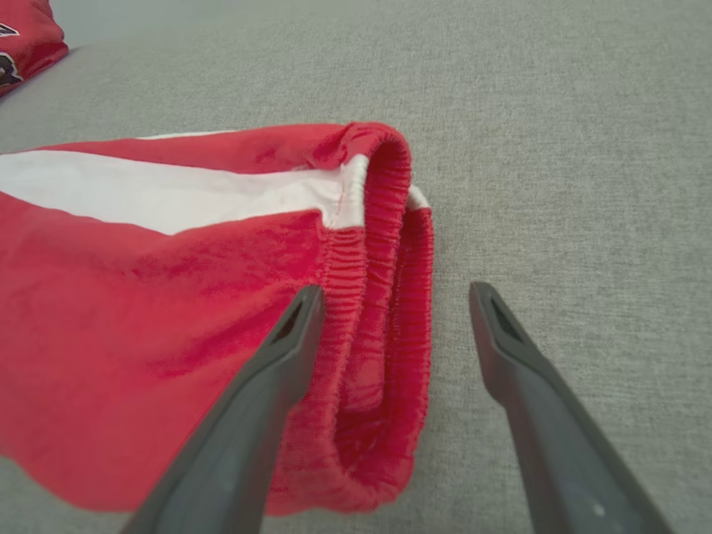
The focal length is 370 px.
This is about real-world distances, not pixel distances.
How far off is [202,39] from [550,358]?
0.357 meters

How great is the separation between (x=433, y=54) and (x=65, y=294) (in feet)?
0.757

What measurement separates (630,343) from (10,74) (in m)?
0.557

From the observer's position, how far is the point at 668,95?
0.159 metres

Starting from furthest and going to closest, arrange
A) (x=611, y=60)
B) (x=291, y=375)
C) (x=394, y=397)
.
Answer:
(x=611, y=60), (x=394, y=397), (x=291, y=375)

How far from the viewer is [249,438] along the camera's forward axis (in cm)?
6.6

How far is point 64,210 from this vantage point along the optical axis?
19.8 centimetres

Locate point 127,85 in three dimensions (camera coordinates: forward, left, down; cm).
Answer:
(30.0, 18.2, -14.5)

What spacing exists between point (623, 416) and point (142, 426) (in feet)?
0.533

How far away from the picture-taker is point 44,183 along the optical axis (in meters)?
0.216

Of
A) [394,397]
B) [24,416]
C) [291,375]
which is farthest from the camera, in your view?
[24,416]

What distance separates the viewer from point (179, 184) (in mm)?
179

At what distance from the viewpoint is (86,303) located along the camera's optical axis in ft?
0.543

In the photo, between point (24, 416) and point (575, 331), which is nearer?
point (575, 331)

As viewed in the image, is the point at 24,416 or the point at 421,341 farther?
the point at 24,416

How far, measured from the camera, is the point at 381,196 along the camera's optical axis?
0.121 metres

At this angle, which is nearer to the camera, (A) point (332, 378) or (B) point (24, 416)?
(A) point (332, 378)

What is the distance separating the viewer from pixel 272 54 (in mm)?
265

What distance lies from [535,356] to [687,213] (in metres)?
0.110

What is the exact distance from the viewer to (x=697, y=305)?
116 millimetres

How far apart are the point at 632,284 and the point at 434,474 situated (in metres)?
0.096

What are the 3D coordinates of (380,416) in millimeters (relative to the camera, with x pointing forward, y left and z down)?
(118, -8, 48)

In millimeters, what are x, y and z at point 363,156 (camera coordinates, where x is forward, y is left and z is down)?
(109, -3, -33)
